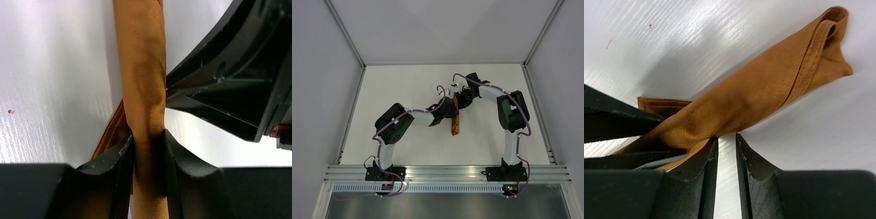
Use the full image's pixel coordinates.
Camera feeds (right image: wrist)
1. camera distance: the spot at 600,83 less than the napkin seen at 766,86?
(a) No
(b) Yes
a
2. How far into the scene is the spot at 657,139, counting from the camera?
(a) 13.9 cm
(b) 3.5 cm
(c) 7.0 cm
a
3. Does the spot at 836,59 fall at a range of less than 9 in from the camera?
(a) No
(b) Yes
b
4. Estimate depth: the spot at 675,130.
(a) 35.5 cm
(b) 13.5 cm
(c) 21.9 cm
b
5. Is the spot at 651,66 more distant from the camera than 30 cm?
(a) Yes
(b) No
b
